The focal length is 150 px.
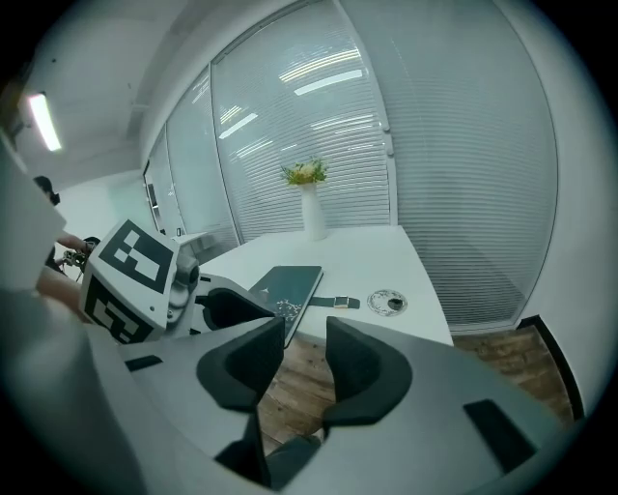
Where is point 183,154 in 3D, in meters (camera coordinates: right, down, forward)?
(-1.254, -0.907, 1.052)

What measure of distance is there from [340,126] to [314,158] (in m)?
0.192

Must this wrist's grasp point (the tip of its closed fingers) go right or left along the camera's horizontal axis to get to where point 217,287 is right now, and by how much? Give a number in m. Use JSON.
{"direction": "left", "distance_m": 0.100}

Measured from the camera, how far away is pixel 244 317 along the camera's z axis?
169 mm

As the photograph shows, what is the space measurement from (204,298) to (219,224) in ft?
4.019

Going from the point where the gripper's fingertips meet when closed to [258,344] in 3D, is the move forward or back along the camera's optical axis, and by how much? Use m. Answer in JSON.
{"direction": "back", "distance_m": 0.035}

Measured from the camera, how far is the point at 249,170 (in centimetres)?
82.1

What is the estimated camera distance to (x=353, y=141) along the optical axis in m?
0.550

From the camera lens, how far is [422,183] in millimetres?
500

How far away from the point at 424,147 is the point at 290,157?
2.065 feet

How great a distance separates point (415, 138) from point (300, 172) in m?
0.507

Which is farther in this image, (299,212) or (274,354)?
(299,212)

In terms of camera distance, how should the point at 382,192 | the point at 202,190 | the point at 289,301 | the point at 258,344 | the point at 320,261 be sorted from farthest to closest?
the point at 202,190 → the point at 382,192 → the point at 320,261 → the point at 289,301 → the point at 258,344

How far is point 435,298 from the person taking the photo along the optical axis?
0.190m

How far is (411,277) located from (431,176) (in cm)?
51.6

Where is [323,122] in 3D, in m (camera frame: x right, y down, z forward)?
(0.070, -0.570, 0.561)

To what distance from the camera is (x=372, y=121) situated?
484 mm

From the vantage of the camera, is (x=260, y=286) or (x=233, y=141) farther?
(x=233, y=141)

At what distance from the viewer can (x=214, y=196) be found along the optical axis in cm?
104.1

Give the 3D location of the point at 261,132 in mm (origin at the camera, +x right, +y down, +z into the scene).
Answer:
(-274, -642, 696)

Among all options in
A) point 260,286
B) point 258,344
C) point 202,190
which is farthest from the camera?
point 202,190

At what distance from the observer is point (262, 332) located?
78 mm

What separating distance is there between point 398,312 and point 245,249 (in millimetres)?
632

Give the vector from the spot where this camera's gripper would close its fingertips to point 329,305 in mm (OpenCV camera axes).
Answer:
(42, 51, 129)

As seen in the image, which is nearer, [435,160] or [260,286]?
[260,286]

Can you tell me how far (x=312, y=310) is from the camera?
23.3 centimetres

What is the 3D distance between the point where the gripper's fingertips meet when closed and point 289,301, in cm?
15.3
